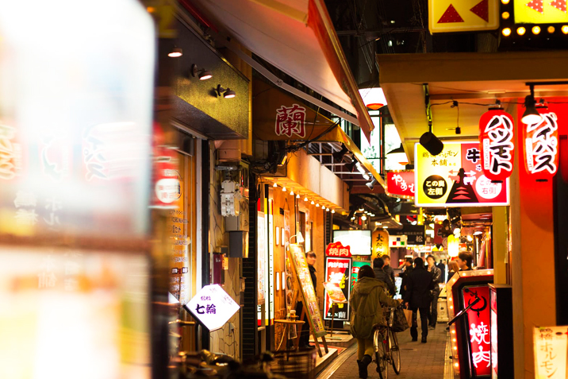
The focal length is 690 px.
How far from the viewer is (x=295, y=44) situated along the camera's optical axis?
5.09m

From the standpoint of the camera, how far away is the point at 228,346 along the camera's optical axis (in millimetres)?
11604

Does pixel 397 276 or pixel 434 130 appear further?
pixel 397 276

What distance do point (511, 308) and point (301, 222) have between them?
11454mm

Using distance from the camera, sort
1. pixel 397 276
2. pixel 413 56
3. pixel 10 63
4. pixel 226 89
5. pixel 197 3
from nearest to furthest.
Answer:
pixel 10 63 < pixel 197 3 < pixel 413 56 < pixel 226 89 < pixel 397 276

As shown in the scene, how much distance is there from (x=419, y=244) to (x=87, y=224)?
5052cm

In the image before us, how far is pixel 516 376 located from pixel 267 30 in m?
5.46

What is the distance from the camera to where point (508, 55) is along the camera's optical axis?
6.54 meters

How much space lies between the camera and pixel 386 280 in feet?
55.1

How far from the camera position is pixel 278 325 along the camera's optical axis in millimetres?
16023

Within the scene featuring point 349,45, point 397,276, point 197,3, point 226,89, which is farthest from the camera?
point 397,276

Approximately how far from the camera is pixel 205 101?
839cm

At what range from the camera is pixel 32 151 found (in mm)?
3142

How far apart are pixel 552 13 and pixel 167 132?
500 centimetres

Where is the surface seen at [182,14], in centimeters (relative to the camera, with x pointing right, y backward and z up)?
(-106, -728, 183)

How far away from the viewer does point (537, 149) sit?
6612 mm

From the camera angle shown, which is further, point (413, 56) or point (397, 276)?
point (397, 276)

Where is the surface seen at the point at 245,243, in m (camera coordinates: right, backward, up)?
(-0.65, -11.82, -0.92)

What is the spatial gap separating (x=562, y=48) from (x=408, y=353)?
10459mm

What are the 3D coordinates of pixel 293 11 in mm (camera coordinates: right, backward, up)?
(57, -4332, 1112)

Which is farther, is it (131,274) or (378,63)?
(378,63)

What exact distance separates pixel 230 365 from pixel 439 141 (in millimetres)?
5251

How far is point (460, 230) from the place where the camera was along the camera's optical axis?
1217 inches
